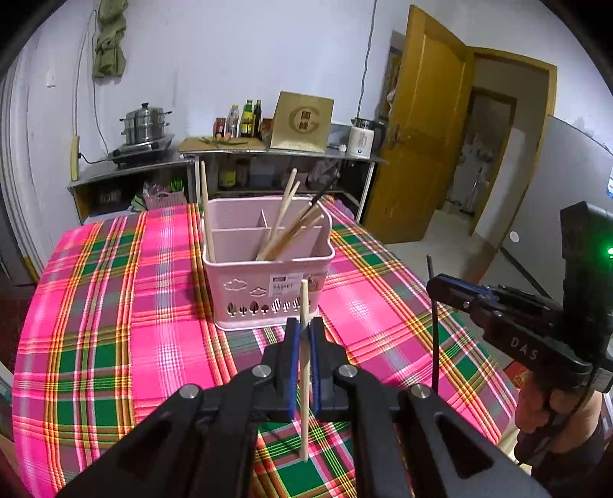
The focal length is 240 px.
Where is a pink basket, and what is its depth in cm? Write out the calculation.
Location: (252, 294)
Opposite edges: (204, 265), (332, 259)
Size in the image = √((332 − 204)² + (265 − 259)²) = 128 px
True size ≈ 13.6 cm
Depth = focal length × true size / size in the image = 240 × 13.6 / 128 = 25.5 cm
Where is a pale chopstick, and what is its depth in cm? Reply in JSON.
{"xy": [209, 239], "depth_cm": 24.3}
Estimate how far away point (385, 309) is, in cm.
35.3
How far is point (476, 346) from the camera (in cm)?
30.4
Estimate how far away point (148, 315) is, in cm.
27.4
